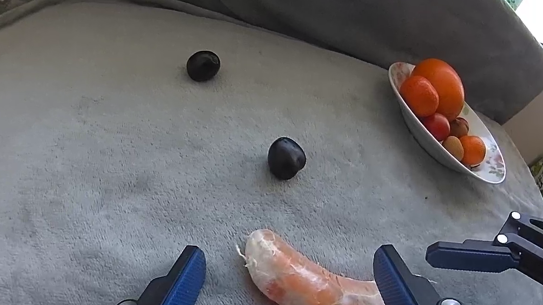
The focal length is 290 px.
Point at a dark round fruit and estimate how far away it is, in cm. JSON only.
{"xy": [287, 157], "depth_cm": 16.4}
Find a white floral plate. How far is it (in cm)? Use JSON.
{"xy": [491, 170], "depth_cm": 26.4}
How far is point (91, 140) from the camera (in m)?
0.133
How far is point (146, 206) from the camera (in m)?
0.128
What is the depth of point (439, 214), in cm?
21.5
